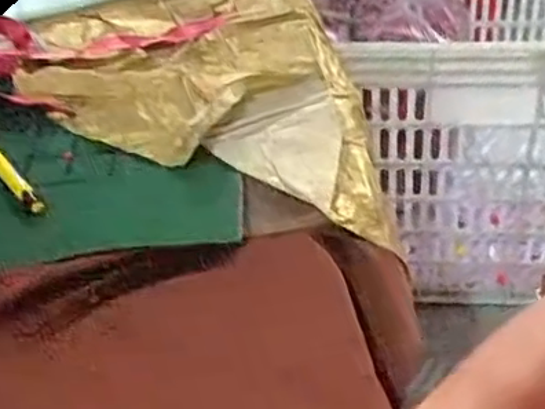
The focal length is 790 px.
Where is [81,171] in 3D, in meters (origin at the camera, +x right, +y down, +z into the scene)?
(-0.123, -0.021, 0.513)

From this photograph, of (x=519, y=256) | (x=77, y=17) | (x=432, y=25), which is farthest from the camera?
(x=432, y=25)

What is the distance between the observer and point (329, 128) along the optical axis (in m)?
0.53

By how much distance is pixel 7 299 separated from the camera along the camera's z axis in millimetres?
447

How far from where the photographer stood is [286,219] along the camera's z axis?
479 mm

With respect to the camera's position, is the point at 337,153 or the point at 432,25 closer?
the point at 337,153

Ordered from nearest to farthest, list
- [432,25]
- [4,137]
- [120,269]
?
1. [120,269]
2. [4,137]
3. [432,25]

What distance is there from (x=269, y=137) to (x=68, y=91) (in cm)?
15.5

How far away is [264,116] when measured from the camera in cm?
53.2

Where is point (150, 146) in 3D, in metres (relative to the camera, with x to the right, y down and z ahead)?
(-0.081, -0.039, 0.528)

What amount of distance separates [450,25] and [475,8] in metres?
0.08

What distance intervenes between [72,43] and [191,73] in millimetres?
132

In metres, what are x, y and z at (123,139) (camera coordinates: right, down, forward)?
(-0.101, -0.044, 0.539)

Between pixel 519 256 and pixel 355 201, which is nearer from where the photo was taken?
pixel 355 201

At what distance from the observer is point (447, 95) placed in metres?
0.87

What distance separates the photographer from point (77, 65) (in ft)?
1.96

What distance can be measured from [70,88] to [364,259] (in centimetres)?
24.7

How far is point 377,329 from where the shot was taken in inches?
20.48

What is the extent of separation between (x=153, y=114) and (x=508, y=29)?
0.99 meters

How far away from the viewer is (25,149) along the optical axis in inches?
21.36

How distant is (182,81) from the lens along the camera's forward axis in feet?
1.81

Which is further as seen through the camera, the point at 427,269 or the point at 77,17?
the point at 427,269

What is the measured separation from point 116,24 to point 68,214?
0.22 metres
